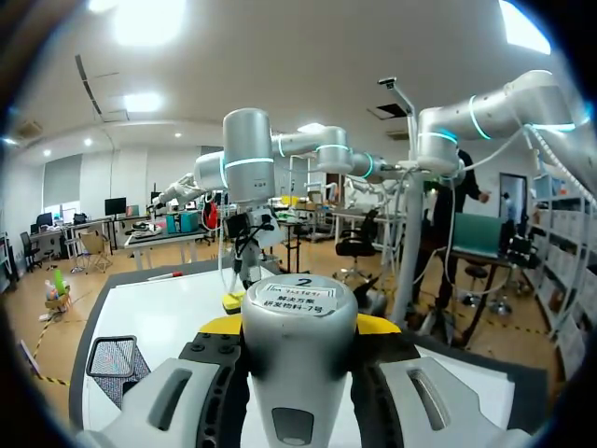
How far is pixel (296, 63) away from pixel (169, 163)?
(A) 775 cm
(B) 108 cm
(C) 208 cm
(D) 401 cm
(D)
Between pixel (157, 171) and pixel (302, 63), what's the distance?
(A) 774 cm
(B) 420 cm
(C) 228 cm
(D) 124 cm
(B)
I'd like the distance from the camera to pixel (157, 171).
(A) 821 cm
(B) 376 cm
(B)
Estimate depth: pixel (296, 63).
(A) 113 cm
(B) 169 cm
(B)
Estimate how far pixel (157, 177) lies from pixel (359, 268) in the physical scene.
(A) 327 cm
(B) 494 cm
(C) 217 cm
(B)
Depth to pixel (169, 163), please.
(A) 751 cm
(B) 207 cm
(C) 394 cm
(C)
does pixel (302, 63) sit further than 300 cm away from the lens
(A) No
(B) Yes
(A)
